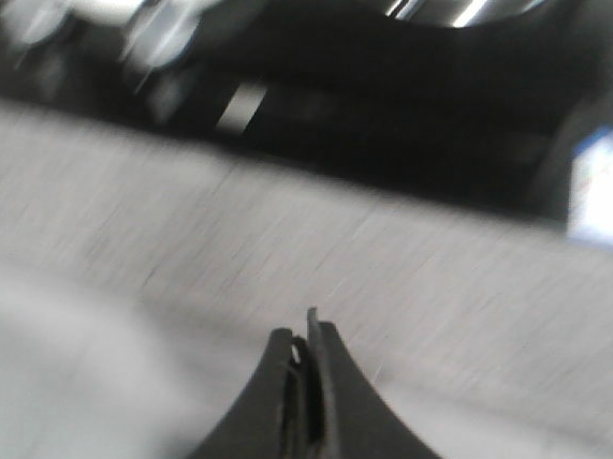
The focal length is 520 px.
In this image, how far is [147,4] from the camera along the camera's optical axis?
349mm

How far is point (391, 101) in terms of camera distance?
12.57 inches

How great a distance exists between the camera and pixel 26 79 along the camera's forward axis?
1.175ft

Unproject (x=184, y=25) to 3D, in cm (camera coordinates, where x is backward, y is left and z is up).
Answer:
(-35.5, 8.3, 13.8)

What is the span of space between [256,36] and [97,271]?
190 mm

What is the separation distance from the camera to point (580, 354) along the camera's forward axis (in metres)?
0.238

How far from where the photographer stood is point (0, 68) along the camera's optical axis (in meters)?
0.367

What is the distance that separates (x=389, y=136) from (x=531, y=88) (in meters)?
0.093

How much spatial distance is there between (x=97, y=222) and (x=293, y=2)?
20.8cm

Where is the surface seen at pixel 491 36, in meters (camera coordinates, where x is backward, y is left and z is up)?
(-0.343, -0.120, 0.125)

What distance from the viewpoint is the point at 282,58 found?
34.4 centimetres

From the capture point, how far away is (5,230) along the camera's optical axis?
0.290 m

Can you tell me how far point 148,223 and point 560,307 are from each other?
0.695ft

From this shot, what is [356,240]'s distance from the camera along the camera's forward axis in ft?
0.884

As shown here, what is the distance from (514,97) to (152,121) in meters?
0.219

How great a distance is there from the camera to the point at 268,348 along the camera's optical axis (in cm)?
10.0

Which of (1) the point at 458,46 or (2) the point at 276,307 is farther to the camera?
(1) the point at 458,46

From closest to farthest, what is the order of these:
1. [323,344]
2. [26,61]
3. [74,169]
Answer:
1. [323,344]
2. [74,169]
3. [26,61]

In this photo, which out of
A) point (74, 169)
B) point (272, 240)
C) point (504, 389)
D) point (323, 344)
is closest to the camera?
point (323, 344)

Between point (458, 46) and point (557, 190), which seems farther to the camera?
point (458, 46)

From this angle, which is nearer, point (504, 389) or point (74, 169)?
point (504, 389)

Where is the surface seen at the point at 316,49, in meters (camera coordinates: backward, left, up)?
(-0.347, -0.006, 0.119)

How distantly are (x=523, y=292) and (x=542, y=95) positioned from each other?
5.12 inches
